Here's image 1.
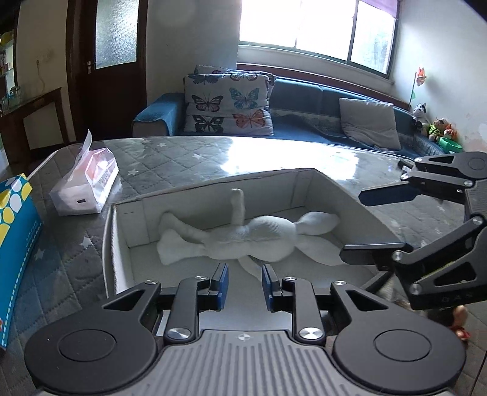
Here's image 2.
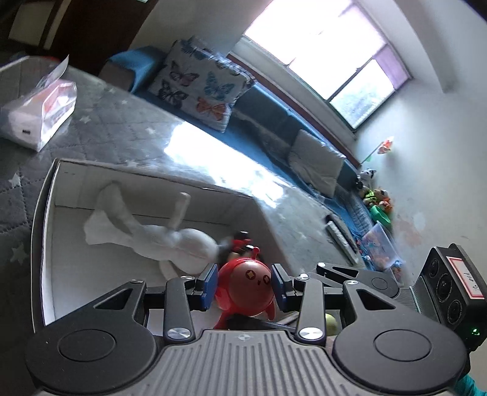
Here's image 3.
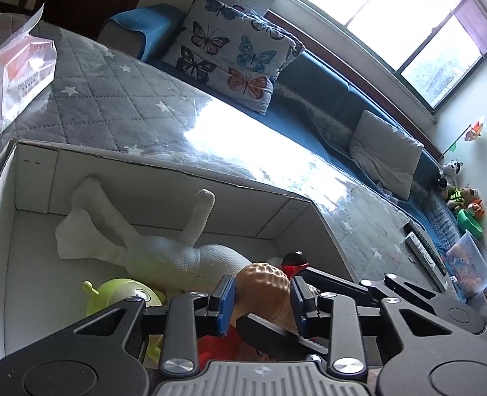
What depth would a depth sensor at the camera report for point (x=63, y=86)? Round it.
31 cm
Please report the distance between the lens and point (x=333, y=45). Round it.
215 cm
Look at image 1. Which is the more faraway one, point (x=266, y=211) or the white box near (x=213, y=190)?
Point (x=266, y=211)
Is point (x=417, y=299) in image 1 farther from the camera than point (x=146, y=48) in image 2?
Nope
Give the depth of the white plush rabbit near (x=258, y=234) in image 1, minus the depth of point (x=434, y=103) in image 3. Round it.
-229 cm
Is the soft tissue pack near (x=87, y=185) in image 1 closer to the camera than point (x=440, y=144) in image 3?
Yep
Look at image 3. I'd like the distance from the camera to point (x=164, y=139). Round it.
35 cm
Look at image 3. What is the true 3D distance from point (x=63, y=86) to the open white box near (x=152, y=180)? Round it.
24 cm
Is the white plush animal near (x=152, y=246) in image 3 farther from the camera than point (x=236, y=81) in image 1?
Nope
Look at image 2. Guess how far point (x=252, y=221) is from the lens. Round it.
35 cm
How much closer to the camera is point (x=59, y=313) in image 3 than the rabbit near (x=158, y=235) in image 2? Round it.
7 cm
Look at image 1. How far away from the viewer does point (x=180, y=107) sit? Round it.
137 cm
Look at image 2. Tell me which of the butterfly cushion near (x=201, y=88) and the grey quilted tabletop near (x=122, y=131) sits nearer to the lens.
The grey quilted tabletop
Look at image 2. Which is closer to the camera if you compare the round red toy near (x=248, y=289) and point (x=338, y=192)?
The round red toy near (x=248, y=289)
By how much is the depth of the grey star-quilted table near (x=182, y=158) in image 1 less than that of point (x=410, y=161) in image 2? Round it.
154 cm
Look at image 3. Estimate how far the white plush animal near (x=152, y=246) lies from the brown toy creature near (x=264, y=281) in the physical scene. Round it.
8 cm
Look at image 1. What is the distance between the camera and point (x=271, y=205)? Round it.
32 cm
